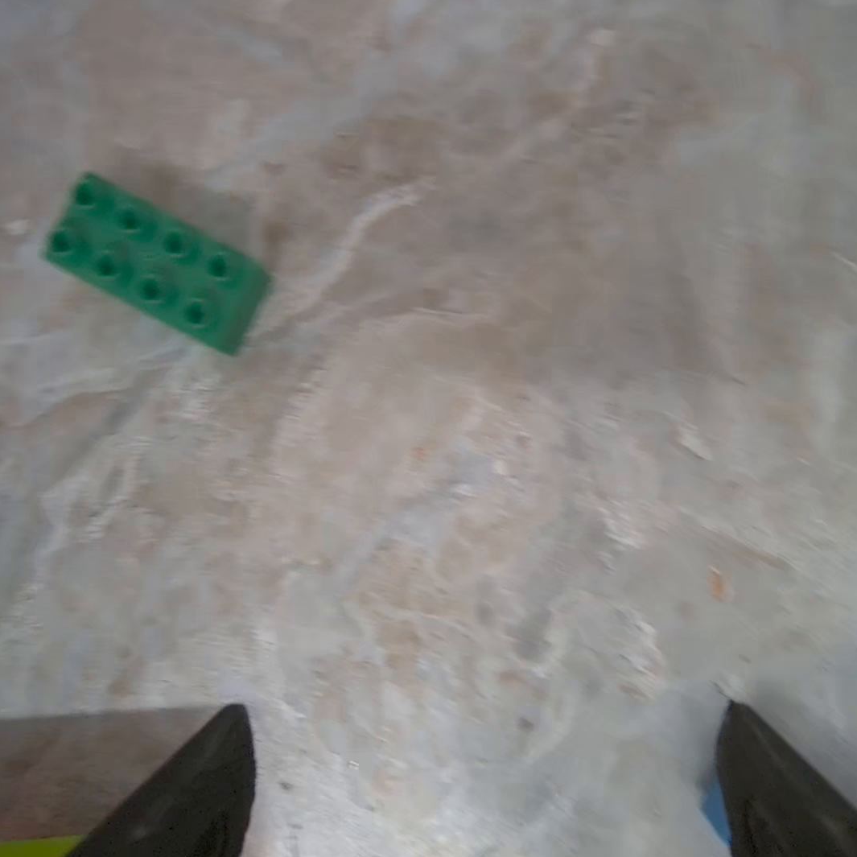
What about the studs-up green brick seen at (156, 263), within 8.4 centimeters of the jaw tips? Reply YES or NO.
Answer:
NO.
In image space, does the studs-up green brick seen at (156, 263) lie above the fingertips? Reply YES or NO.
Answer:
YES.
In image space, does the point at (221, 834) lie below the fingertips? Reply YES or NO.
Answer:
YES.
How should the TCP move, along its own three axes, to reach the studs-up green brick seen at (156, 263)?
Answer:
Left by 11.0 centimeters, up by 5.0 centimeters, forward by 12.3 centimeters.
